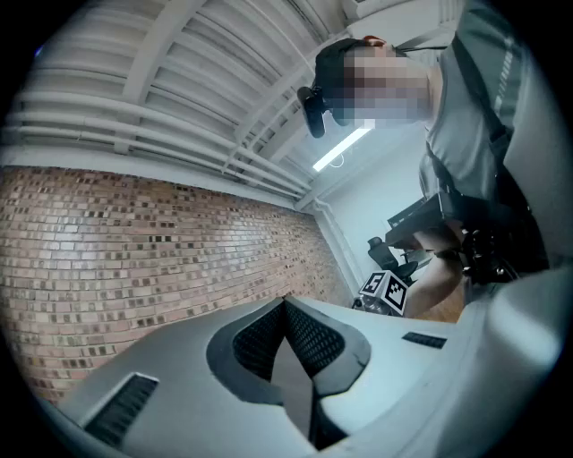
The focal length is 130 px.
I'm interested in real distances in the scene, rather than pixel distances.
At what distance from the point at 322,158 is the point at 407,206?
6.461 feet

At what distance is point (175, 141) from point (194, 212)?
0.66m

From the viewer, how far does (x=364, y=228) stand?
2.58 m

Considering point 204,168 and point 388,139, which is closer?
point 204,168

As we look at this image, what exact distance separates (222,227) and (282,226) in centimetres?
98.4

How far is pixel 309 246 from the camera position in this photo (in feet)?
7.75

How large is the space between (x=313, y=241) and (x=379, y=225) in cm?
138.3

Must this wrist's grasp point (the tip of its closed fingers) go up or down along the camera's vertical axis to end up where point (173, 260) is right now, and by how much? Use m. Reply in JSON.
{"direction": "down", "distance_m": 0.193}

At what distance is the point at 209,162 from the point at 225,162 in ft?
0.61

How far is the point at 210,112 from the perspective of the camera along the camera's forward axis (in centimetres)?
107.4

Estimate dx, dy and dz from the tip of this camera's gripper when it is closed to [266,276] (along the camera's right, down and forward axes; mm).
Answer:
(-219, 471, 1239)

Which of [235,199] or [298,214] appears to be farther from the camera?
[298,214]

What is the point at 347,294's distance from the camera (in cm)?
251.4

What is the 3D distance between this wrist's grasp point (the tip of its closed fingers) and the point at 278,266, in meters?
1.52

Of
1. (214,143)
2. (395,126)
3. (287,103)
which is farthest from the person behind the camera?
(395,126)

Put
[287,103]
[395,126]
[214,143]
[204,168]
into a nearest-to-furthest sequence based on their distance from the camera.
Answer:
[287,103] < [214,143] < [204,168] < [395,126]

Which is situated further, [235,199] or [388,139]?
[388,139]

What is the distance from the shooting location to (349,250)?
259.3 cm

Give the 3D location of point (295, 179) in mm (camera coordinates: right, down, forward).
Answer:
(151, -777, 2145)

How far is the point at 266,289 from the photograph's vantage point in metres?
1.26

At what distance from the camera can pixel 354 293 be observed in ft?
8.55

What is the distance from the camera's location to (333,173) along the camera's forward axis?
2.44m

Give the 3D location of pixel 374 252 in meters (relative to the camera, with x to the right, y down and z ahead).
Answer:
(1.621, 0.483, 2.216)

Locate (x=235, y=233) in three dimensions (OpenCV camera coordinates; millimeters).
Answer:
(-533, 76, 1344)

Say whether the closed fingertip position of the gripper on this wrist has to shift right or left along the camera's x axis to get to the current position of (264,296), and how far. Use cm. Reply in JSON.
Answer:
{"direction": "left", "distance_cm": 21.9}

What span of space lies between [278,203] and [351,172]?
58.85 inches

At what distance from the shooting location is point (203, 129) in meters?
0.93
